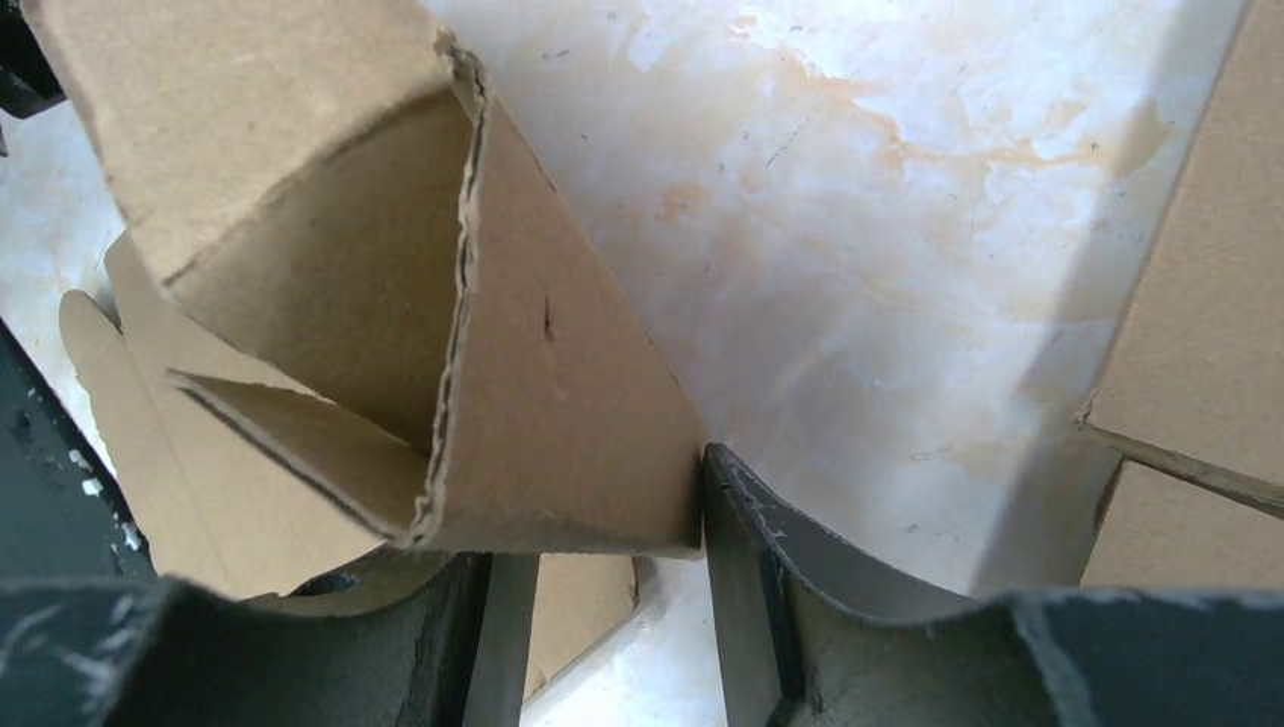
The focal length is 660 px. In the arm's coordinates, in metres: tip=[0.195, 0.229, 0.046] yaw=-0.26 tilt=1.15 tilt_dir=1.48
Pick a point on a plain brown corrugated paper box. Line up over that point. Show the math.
Plain brown corrugated paper box: at (296, 87)
Going straight down, the gripper lands at: (669, 471)
Error right in the image ≈ 0.003 m
Error up in the image ≈ 0.026 m
Image right, in the arm's axes = (cos(yaw), sin(yaw)) = (cos(-0.26), sin(-0.26)) = (0.966, -0.257)
Image up, in the arm's axes = (-sin(yaw), cos(yaw)) = (0.257, 0.966)
Move = error right * image right + error up * image up = 0.003 * (0.966, -0.257) + 0.026 * (0.257, 0.966) = (0.010, 0.024) m
Goal = tip + move = (0.195, 0.229) + (0.010, 0.024) = (0.205, 0.253) m
Distance to move = sqrt(0.010^2 + 0.024^2) = 0.026 m
Lined up already (within 0.02 m)? 0.026 >= 0.02, so no
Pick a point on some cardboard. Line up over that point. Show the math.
Cardboard: at (1183, 538)
Going straight down, the gripper lands at: (669, 471)
Error right in the image ≈ 0.102 m
Error up in the image ≈ -0.017 m
Image right, in the arm's axes = (cos(yaw), sin(yaw)) = (cos(-0.26), sin(-0.26)) = (0.966, -0.257)
Image up, in the arm's axes = (-sin(yaw), cos(yaw)) = (0.257, 0.966)
Move = error right * image right + error up * image up = 0.102 * (0.966, -0.257) + (-0.017) * (0.257, 0.966) = (0.094, -0.043) m
Goal = tip + move = (0.195, 0.229) + (0.094, -0.043) = (0.289, 0.186) m
Distance to move = sqrt(0.094^2 + (-0.043)^2) = 0.103 m
Lined up already (within 0.02 m)? 0.103 >= 0.02, so no
